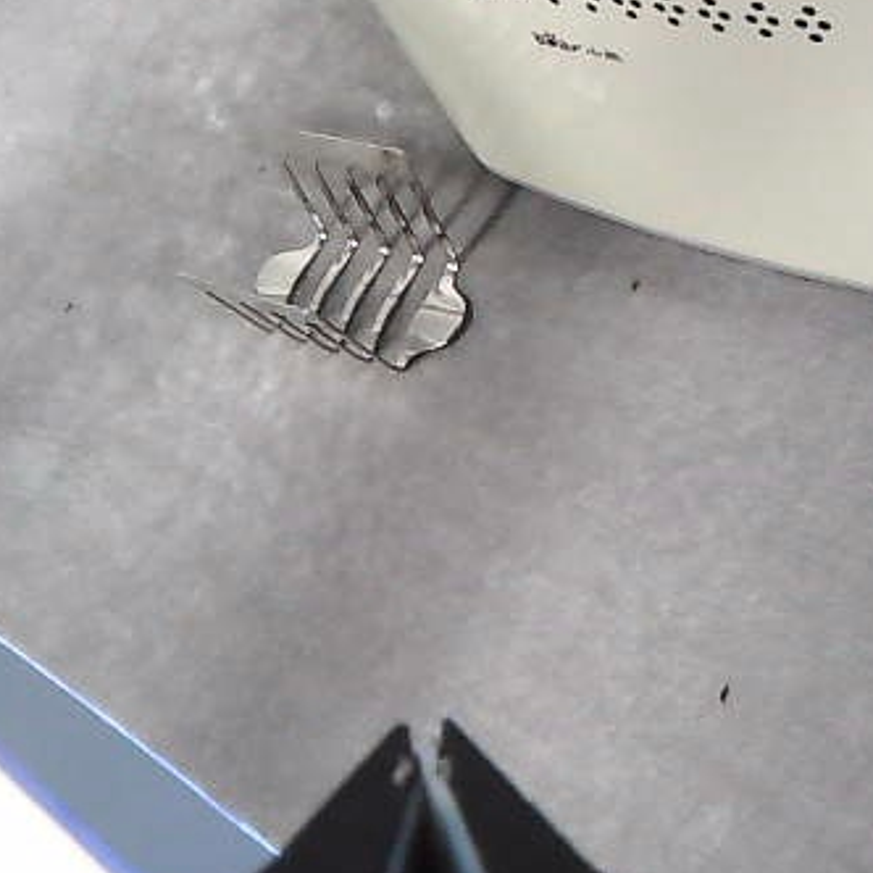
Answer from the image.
The toaster at (777, 82) right of the gripper?
Answer:
yes
Need the vertical delta between the gripper's pointing axis and the toaster at (777, 82) in end-effector coordinates. (Unit: inches) Roughly is fine.
Answer:
3 inches up
If the hand keeps moving straight where it points, how far until the fingertips are level with the toaster at (777, 82)? (Unit: inches) Roughly is fine.
Answer:
approx. 9 inches
